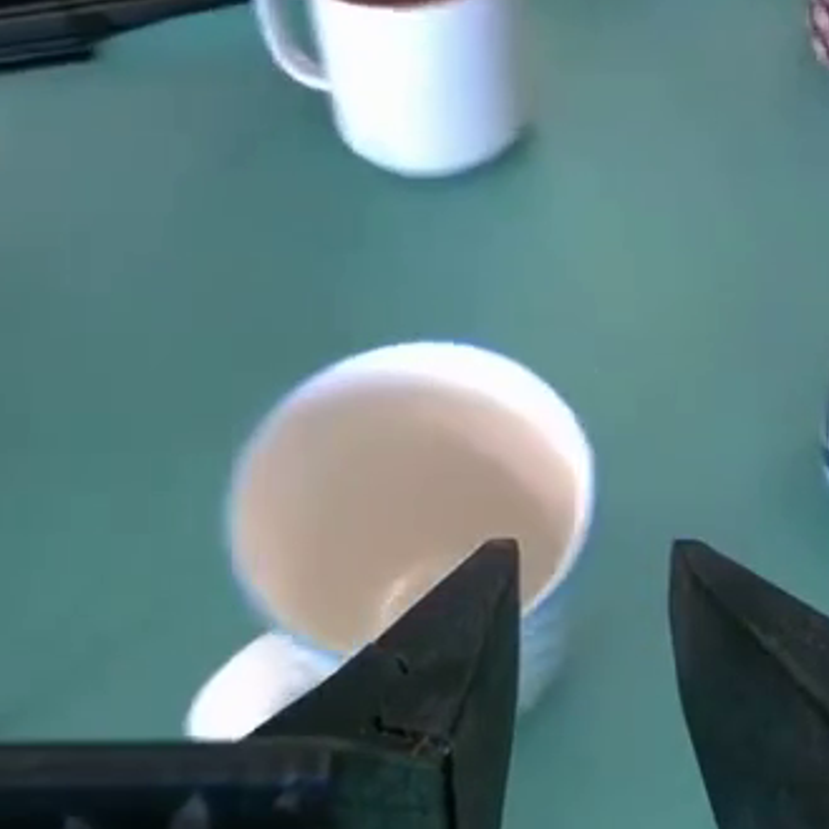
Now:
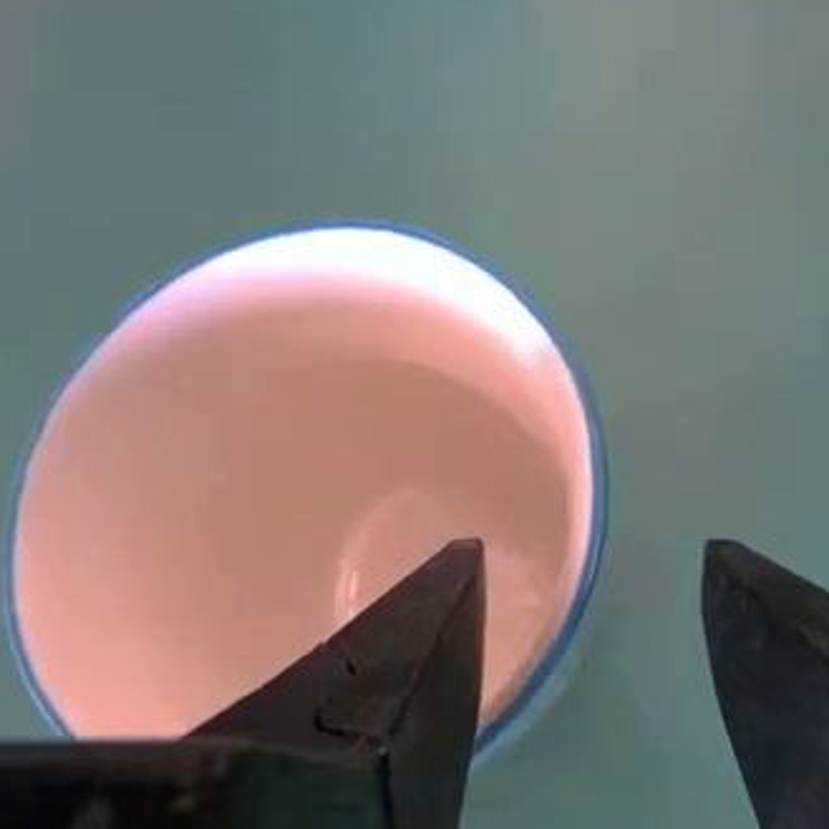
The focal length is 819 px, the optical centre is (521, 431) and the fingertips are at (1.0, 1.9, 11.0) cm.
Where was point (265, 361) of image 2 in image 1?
[390, 419]
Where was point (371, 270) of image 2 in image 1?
[458, 379]
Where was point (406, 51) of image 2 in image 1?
[467, 247]
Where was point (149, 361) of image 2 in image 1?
[320, 416]
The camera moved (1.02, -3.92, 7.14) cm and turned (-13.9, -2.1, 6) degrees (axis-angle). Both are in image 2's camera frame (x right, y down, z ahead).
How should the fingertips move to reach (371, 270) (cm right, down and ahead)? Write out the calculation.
Match in image 1: (458, 379)
Lens distortion: small
Without the rotation = (458, 379) rotated by (13.9, 2.1, -6) degrees = (470, 179)
Parallax in x = 470 - 371 = 99 px
Pixels from centre = 470 - 521 = -51 px
Depth = (focal length × move right - pixels from centre × move ahead) / parallax = (819 × 1.02 - (-51) × 7.14) / 99 = (835.38 - (-364.14)) / 99 = 1199.52 / 99 = 12.1 cm
Right of the camera = (x - centre x) × depth / focal length = (371 - 521) × 12.1 / 819 = -2.2 cm
Down from the camera = (y - centre y) × depth / focal length = (270 - 431) × 12.1 / 819 = -2.4 cm
From the fingertips = (right, down, depth) - fingertips = (-2.2, -2.4, 12.1) - (1.0, 1.9, 11.0) = (-3.2, -4.3, 1.1) cm
Would closing now pinch that exact spot? no
